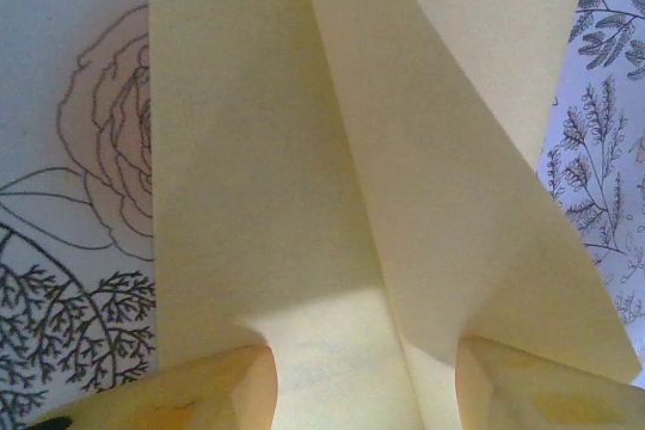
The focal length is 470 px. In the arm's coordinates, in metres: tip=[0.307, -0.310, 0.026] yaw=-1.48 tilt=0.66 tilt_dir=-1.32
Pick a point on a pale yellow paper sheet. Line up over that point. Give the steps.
Pale yellow paper sheet: at (268, 255)
Spot straight below the gripper: (336, 341)
Offset right in the image ≈ -0.014 m
Offset up in the image ≈ 0.025 m
Image right, in the arm's axes = (cos(yaw), sin(yaw)) = (cos(-1.48), sin(-1.48)) = (0.091, -0.996)
Image up, in the arm's axes = (-sin(yaw), cos(yaw)) = (0.996, 0.091)
Move = offset right × image right + offset up × image up = -0.014 × (0.091, -0.996) + 0.025 × (0.996, 0.091) = (0.024, 0.016) m
Target = tip + move = (0.307, -0.310) + (0.024, 0.016) = (0.331, -0.294) m
Length of the move = √(0.024² + 0.016²) = 0.029 m
Lined up before the move (within 0.02 m)? 0.029 ≥ 0.02, so no
